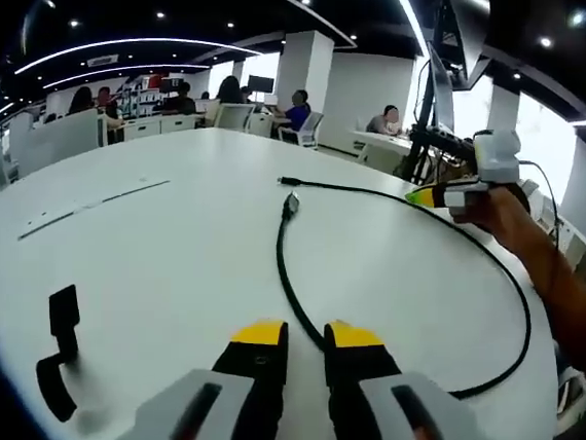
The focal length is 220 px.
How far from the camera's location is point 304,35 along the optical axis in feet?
10.287

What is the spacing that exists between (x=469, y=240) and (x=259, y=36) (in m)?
5.893

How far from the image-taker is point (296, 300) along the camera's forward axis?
0.462 feet

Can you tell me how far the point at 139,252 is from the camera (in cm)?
16.1

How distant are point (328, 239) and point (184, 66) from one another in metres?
7.923

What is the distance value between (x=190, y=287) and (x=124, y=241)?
100 mm

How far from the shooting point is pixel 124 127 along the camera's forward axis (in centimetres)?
144.1

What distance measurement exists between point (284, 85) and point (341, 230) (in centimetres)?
454.0

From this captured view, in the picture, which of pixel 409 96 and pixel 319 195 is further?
pixel 409 96

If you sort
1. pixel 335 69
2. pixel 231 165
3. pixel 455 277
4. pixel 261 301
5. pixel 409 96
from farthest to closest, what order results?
1. pixel 335 69
2. pixel 409 96
3. pixel 231 165
4. pixel 455 277
5. pixel 261 301

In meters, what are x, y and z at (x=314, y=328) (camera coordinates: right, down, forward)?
(0.013, 0.067, 0.122)

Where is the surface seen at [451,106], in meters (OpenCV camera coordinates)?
(0.544, -0.392, 0.519)

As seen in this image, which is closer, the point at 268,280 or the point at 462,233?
the point at 268,280

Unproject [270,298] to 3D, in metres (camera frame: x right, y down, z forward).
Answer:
(-0.016, 0.056, 0.147)

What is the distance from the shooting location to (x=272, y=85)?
13.044 feet

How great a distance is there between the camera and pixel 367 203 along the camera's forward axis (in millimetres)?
322

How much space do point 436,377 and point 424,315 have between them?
5.9cm

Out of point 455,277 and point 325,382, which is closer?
point 325,382

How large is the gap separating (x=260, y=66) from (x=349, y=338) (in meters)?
7.009

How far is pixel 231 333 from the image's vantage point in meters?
0.117

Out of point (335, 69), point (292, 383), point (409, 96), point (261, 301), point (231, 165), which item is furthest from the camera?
point (335, 69)

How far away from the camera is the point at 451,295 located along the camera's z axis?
0.158 meters

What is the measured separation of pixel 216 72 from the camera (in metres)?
5.638
